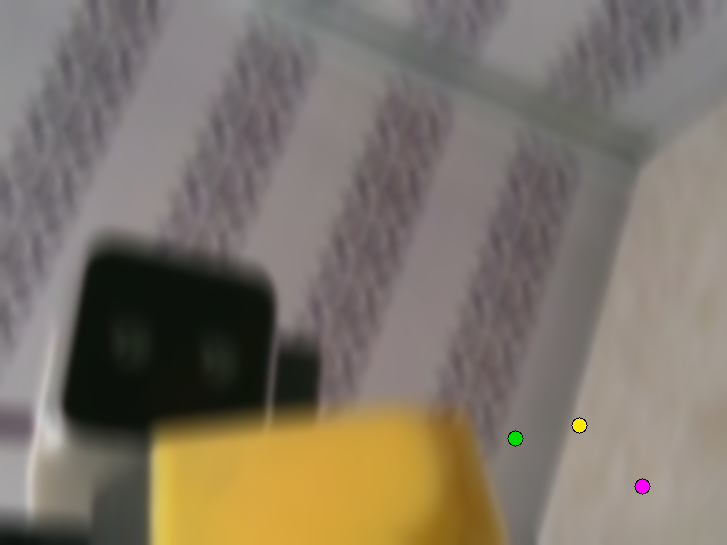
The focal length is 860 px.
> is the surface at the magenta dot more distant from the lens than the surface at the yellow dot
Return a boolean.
False
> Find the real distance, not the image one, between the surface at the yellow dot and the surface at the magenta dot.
0.139 m.
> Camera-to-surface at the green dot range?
0.742 m.
